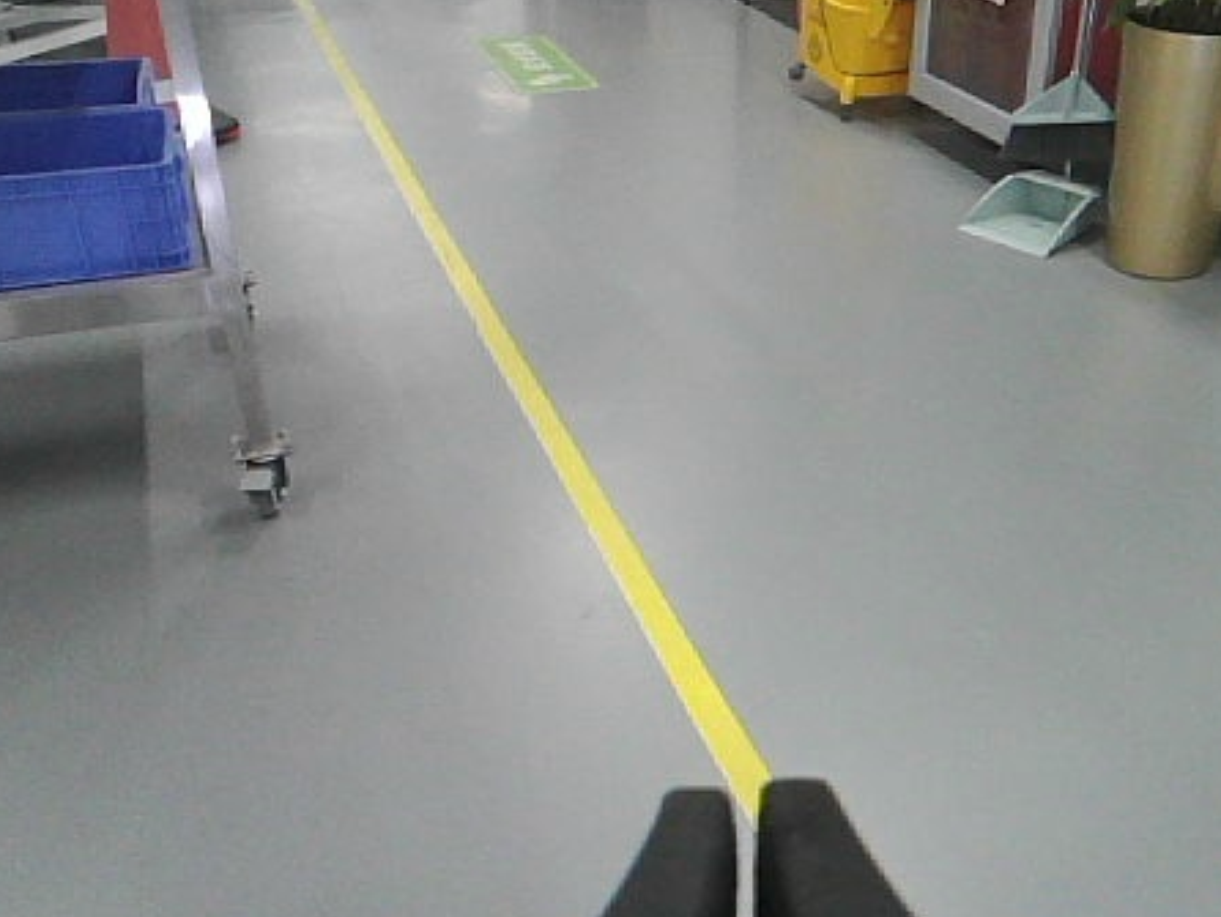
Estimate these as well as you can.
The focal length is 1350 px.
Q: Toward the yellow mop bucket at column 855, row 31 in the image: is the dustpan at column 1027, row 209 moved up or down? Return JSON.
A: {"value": "up"}
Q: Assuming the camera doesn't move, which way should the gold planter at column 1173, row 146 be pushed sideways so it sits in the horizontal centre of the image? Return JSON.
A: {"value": "left"}
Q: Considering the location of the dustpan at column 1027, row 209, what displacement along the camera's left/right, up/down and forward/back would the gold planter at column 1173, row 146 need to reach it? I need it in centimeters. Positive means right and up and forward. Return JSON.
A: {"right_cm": -21.6, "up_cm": -3.1, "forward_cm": 40.7}
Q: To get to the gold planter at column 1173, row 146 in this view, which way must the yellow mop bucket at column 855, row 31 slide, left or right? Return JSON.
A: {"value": "right"}
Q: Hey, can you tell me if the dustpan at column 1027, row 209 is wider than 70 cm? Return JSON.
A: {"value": false}
